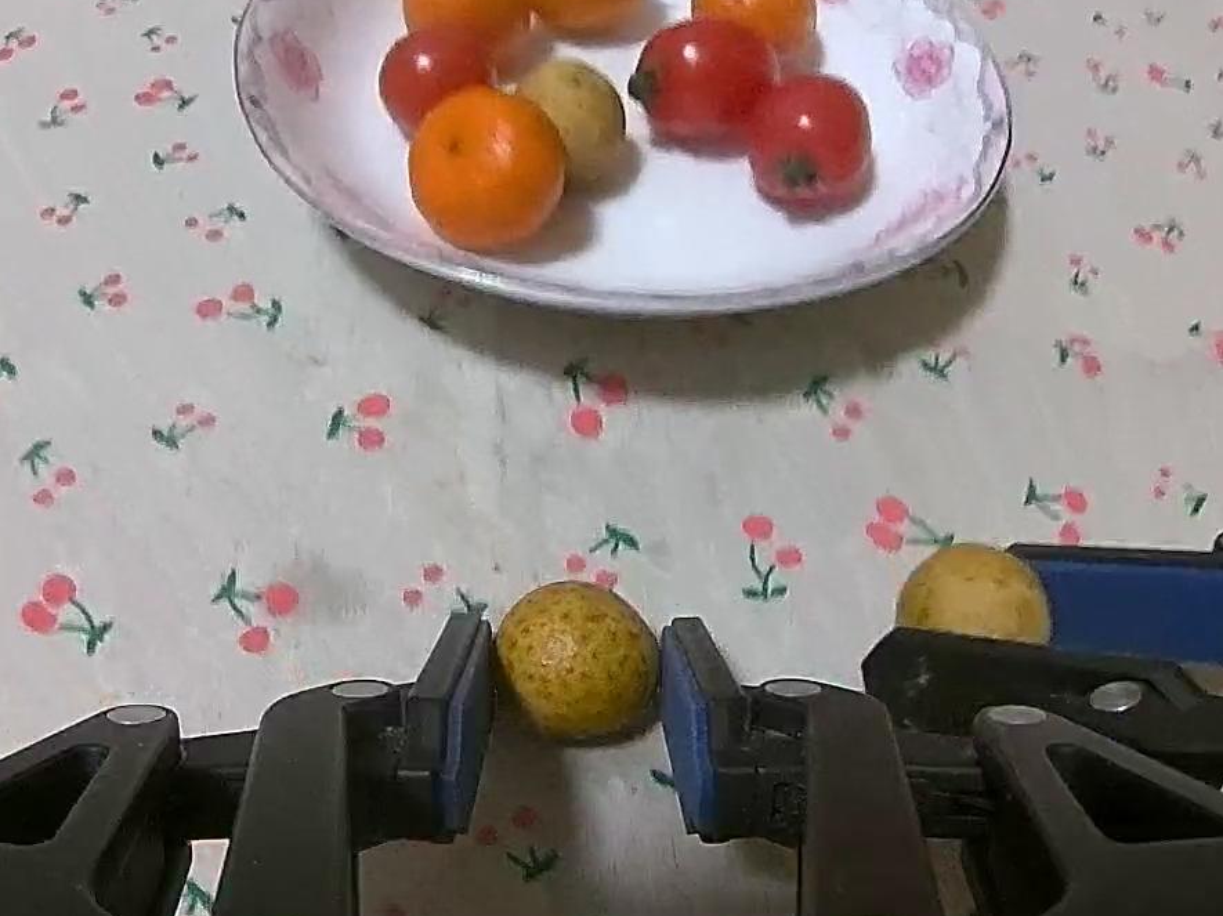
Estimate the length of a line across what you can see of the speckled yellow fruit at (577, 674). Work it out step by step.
True size ≈ 2.5 cm
Edge pixels: (577, 580), (577, 745)
Size in pixels = 745 − 580 = 165 px
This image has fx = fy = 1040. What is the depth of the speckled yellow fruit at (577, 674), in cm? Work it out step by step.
Distance from the camera = focal length × true size / size in pixels = 1040 × 2.5 / 165 = 15.8 cm
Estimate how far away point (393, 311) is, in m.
0.215
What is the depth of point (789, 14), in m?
0.249
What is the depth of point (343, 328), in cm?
21.1
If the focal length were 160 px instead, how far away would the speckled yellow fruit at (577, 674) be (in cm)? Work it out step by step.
Distance from the camera = focal length × true size / size in pixels = 160 × 2.5 / 165 = 2.4 cm
